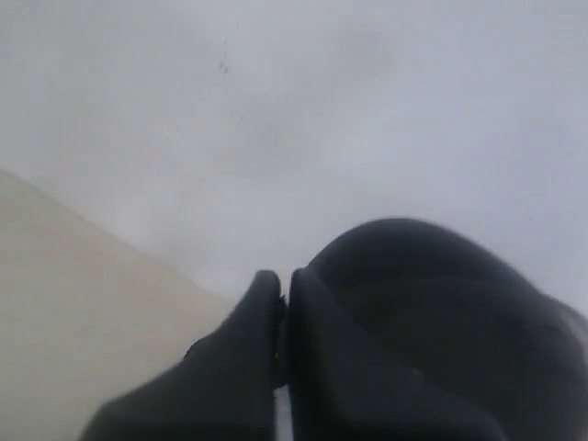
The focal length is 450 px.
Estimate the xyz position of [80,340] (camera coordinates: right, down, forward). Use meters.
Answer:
(-0.252, 0.167, 0.544)

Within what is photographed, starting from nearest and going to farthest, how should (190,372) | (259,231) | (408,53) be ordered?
1. (190,372)
2. (408,53)
3. (259,231)

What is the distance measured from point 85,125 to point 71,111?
25 millimetres

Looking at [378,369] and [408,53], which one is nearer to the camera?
[378,369]

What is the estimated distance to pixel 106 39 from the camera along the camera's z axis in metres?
0.561

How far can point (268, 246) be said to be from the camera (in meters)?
0.771

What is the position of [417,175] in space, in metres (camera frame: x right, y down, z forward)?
(0.188, -0.036, 0.679)

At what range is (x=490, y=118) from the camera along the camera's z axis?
24.90 inches

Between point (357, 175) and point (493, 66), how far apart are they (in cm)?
23.1

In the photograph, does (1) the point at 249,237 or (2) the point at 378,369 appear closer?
(2) the point at 378,369

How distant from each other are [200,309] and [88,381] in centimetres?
28.8

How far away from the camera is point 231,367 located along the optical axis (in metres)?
0.070

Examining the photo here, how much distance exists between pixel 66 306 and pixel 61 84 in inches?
11.08

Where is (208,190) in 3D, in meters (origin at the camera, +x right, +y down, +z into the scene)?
(-0.130, -0.015, 0.700)

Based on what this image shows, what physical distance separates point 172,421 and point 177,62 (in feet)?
1.931

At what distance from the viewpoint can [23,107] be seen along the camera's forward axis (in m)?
0.596

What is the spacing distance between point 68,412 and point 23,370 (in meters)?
0.062

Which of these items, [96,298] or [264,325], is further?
[96,298]

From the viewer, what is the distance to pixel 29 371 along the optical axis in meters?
0.466

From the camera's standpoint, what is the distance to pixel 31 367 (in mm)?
469

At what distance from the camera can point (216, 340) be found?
0.256 feet

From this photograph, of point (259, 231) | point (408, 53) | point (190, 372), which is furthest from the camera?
point (259, 231)

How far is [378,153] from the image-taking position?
0.661 m
